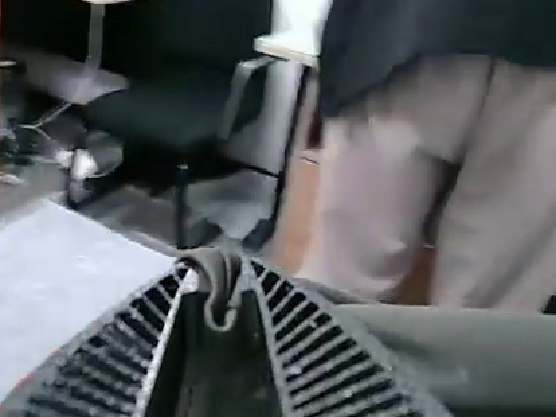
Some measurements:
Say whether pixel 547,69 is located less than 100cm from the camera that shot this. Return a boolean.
True
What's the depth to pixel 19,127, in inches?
Pixel 19,127 sits about 77.8in away.
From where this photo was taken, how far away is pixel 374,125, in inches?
About 27.3in.
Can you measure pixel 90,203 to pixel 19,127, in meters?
approx 0.418m
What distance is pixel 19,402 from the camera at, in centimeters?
Its depth is about 8.5cm.
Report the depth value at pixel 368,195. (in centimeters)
I'd estimate 73.5cm.
